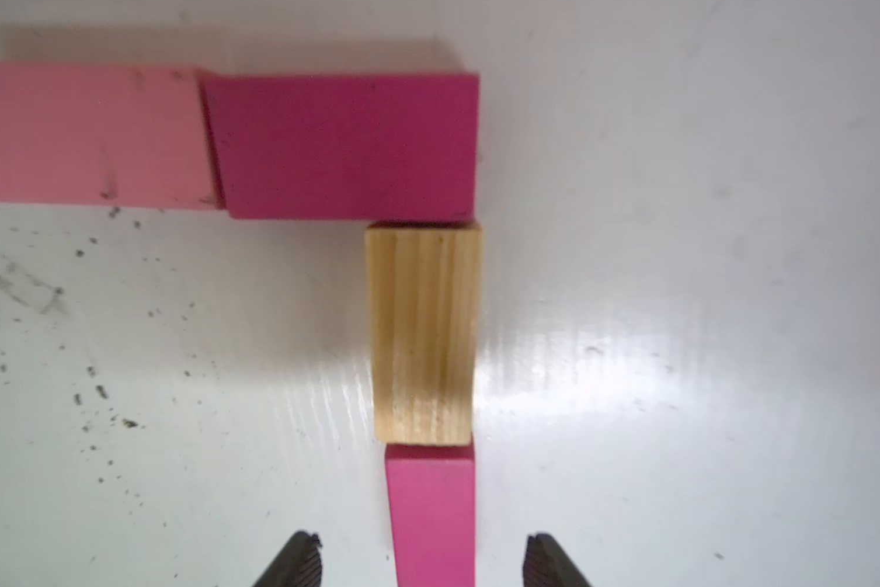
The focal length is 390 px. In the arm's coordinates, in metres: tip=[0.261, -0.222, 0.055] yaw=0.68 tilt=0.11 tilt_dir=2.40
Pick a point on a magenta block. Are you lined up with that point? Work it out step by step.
Magenta block: pixel (432, 495)
Where the gripper would land: (426, 470)
Offset right in the image ≈ 0.002 m
Offset up in the image ≈ -0.009 m
Image right, in the arm's axes = (cos(yaw), sin(yaw)) = (cos(0.68), sin(0.68)) = (0.778, 0.629)
Image up, in the arm's axes = (-sin(yaw), cos(yaw)) = (-0.629, 0.778)
Move = offset right · image right + offset up · image up = 0.002 · (0.778, 0.629) + (-0.009) · (-0.629, 0.778) = (0.007, -0.006) m
New position = tip + move = (0.261, -0.222) + (0.007, -0.006) = (0.268, -0.228) m
Distance to move = √(0.007² + (-0.006)²) = 0.009 m
Lined up (within 0.02 m)? 0.009 < 0.02, so yes
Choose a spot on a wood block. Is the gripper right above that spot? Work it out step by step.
Wood block: pixel (424, 263)
Where the gripper would land: (426, 470)
Offset right in the image ≈ -0.001 m
Offset up in the image ≈ 0.061 m
Image right, in the arm's axes = (cos(yaw), sin(yaw)) = (cos(0.68), sin(0.68)) = (0.778, 0.629)
Image up, in the arm's axes = (-sin(yaw), cos(yaw)) = (-0.629, 0.778)
Move = offset right · image right + offset up · image up = -0.001 · (0.778, 0.629) + 0.061 · (-0.629, 0.778) = (-0.039, 0.047) m
New position = tip + move = (0.261, -0.222) + (-0.039, 0.047) = (0.222, -0.175) m
Distance to move = √((-0.039)² + 0.047²) = 0.061 m
Lined up (within 0.02 m)? 0.061 ≥ 0.02, so no
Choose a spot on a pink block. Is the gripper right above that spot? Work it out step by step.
Pink block: pixel (77, 134)
Where the gripper would land: (426, 470)
Offset right in the image ≈ -0.080 m
Offset up in the image ≈ 0.089 m
Image right, in the arm's axes = (cos(yaw), sin(yaw)) = (cos(0.68), sin(0.68)) = (0.778, 0.629)
Image up, in the arm's axes = (-sin(yaw), cos(yaw)) = (-0.629, 0.778)
Move = offset right · image right + offset up · image up = -0.080 · (0.778, 0.629) + 0.089 · (-0.629, 0.778) = (-0.118, 0.019) m
New position = tip + move = (0.261, -0.222) + (-0.118, 0.019) = (0.143, -0.203) m
Distance to move = √((-0.118)² + 0.019²) = 0.120 m
Lined up (within 0.02 m)? 0.120 ≥ 0.02, so no
